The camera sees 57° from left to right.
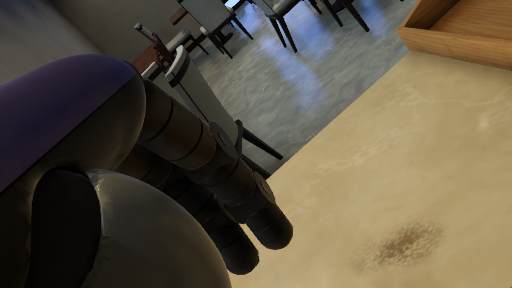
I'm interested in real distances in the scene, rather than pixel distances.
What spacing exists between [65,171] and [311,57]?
4.04 metres

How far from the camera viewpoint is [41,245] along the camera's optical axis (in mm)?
114

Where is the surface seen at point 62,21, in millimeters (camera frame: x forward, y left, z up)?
(7065, 2927, 1853)

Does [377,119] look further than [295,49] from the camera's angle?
No

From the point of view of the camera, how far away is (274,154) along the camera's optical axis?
3.08m

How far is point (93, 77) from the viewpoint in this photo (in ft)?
0.56

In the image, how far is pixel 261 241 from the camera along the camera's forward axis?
302 millimetres

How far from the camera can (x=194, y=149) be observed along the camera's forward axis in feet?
0.83

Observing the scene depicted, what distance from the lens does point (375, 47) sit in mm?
3359

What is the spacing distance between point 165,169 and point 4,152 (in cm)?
16.9

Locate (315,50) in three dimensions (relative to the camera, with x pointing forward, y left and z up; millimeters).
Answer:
(4122, -525, 825)

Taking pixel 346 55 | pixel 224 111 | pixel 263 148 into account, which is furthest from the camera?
pixel 346 55

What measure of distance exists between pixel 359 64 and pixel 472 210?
2978mm

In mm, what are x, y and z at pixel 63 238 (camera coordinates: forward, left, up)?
(117, 48, -24)

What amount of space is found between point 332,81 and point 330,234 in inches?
115.67

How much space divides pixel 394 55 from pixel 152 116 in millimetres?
3072

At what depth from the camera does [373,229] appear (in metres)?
0.55

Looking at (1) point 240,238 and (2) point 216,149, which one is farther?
(1) point 240,238

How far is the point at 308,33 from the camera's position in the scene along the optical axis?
4580 millimetres

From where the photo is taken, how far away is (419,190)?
544mm

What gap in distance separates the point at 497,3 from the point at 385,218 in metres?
0.39

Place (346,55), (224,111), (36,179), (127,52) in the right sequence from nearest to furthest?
1. (36,179)
2. (224,111)
3. (346,55)
4. (127,52)
